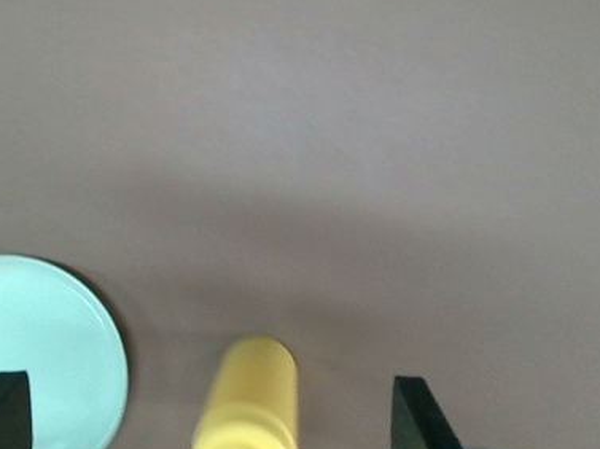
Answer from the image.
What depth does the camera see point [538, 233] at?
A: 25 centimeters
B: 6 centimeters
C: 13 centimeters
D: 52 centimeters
D
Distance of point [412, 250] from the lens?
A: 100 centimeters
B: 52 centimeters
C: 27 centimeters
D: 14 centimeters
B
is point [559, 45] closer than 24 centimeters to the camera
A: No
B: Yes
A
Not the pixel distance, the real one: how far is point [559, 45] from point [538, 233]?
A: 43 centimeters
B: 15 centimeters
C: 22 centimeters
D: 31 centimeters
B
